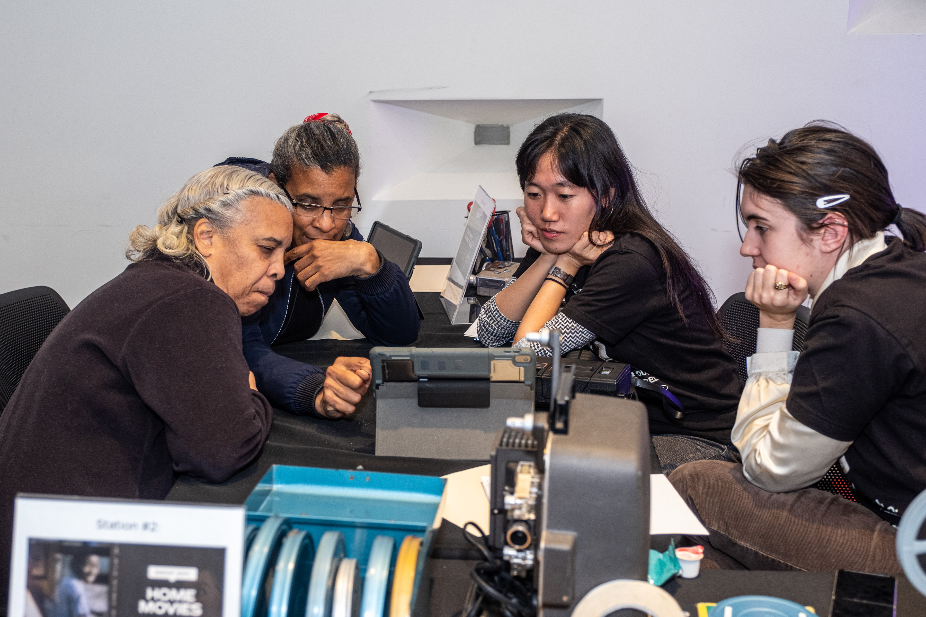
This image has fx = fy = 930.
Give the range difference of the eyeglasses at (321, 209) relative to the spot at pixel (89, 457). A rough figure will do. 2ft.
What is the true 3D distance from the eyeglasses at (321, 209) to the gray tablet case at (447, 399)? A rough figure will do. 2ft.
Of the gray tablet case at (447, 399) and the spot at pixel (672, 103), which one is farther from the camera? The spot at pixel (672, 103).
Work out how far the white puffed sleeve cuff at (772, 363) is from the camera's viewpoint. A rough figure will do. 5ft.
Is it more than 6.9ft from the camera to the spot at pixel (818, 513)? Nope.
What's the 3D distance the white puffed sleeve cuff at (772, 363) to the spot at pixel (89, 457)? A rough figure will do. 3ft.
